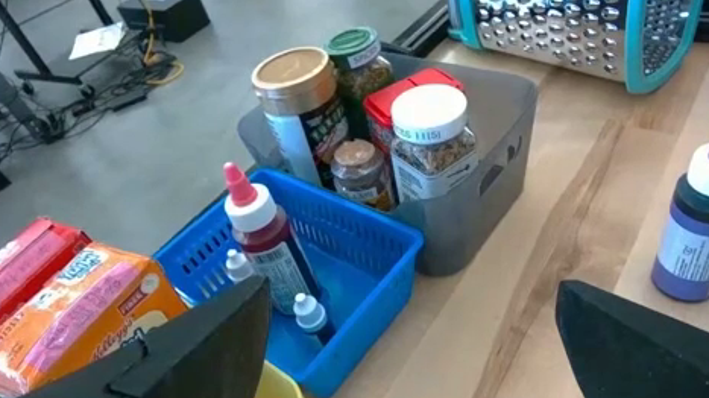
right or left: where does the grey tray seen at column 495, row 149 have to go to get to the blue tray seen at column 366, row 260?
left

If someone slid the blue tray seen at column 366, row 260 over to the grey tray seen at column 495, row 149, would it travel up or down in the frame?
up

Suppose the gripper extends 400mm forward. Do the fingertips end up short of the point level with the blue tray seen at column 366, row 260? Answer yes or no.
no

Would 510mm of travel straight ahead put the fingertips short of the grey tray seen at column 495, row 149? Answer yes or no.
no

